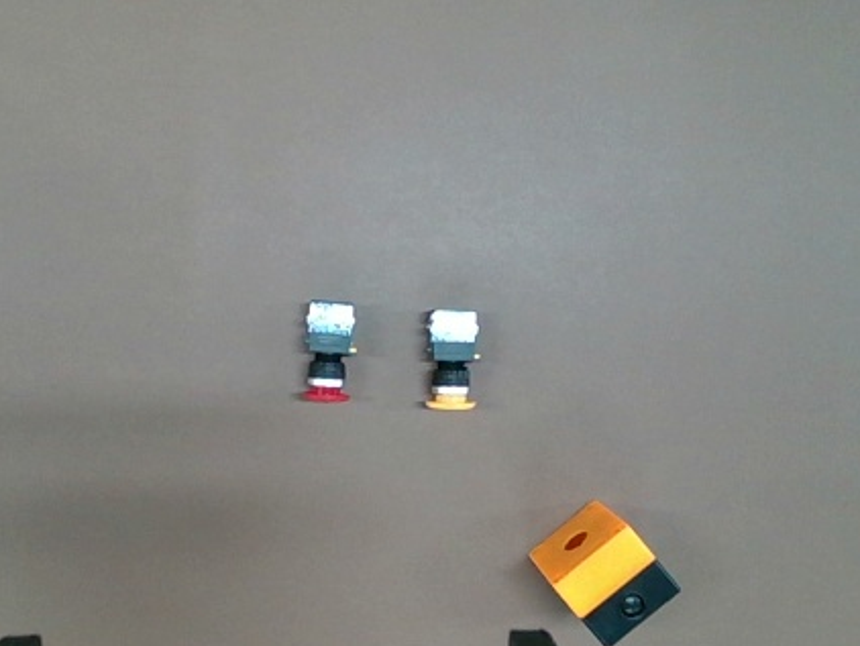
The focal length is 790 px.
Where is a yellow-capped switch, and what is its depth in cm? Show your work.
Location: (598, 565)
Opposite edges: (565, 524), (643, 619)
Size in pixels = sqrt((643 - 565)^2 + (619 - 524)^2) = 123 px
Physical size: about 8.9 cm
Distance from the camera = focal length * physical size / size in pixels = 790 * 8.9 / 123 = 57.2 cm
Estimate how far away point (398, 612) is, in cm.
65.4
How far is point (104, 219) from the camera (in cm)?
62.3
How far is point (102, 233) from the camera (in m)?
0.624
